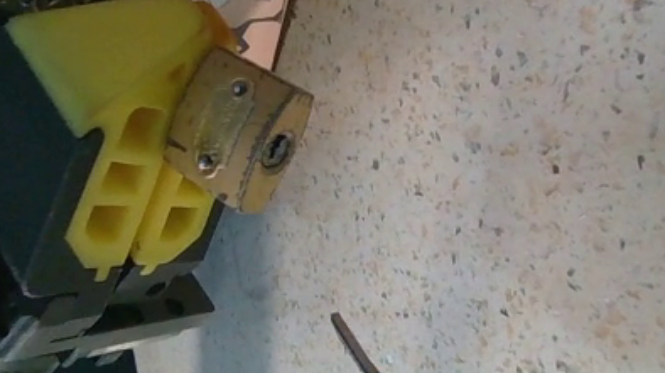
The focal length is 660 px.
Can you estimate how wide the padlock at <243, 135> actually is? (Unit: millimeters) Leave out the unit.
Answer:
28
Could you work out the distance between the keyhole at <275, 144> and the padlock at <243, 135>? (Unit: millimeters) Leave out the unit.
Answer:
7
